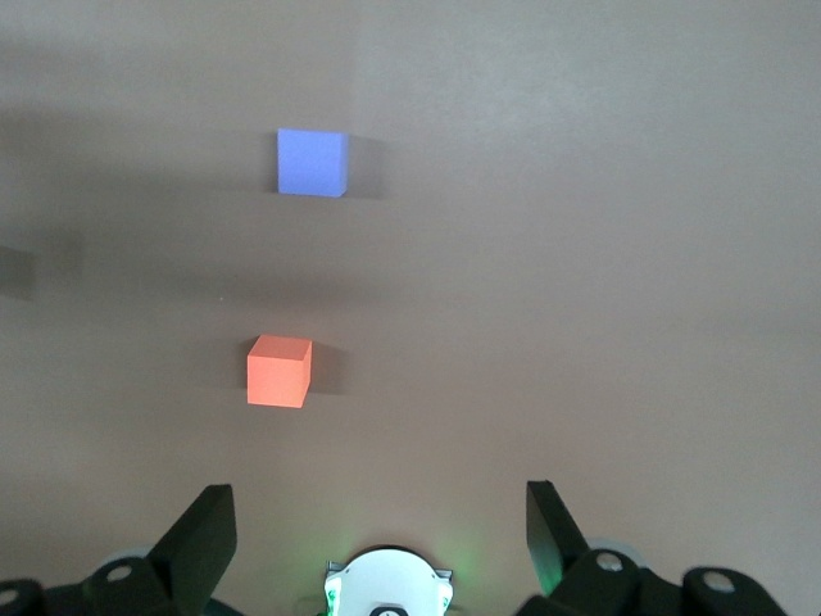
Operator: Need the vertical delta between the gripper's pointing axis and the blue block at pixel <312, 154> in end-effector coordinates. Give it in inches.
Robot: 6.7 up
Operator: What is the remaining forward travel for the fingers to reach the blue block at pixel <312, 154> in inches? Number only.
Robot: 13.1
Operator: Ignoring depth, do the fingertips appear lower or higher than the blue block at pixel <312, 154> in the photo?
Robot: lower
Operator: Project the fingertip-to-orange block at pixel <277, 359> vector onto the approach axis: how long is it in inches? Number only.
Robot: 15.3
